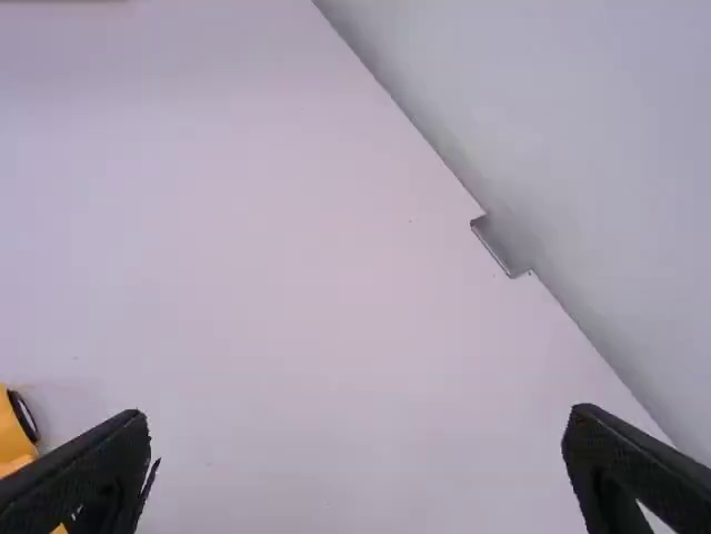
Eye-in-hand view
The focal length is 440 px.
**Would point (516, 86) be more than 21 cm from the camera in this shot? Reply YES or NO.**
YES.

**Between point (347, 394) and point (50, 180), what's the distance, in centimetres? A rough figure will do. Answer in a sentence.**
Going straight from point (347, 394) to point (50, 180) covers 24 cm.

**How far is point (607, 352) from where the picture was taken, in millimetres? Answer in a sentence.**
Relative to the camera, point (607, 352) sits at a depth of 388 mm.

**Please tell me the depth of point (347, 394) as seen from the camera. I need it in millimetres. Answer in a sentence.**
In this image, the depth of point (347, 394) is roughly 275 mm.

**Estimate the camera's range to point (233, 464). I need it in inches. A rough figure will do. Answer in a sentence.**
Point (233, 464) is at a depth of 9 in.

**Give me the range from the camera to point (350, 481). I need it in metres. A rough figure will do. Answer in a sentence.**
Point (350, 481) is at a depth of 0.25 m.

